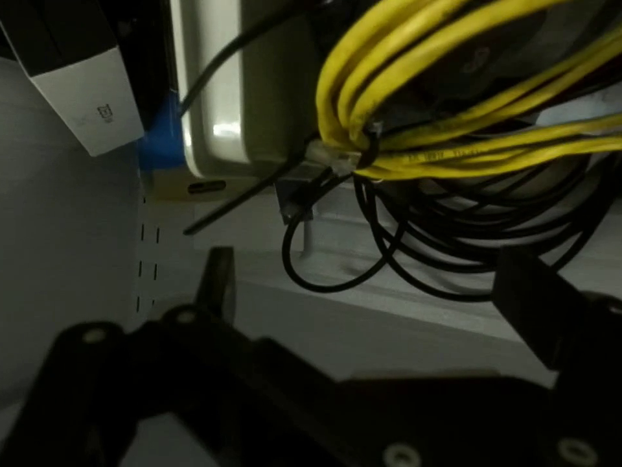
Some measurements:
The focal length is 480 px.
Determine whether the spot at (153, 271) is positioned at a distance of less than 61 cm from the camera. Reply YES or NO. YES
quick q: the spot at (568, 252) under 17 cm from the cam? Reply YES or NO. NO
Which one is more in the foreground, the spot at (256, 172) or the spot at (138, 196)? the spot at (256, 172)
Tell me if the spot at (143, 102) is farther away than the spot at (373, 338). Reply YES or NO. NO
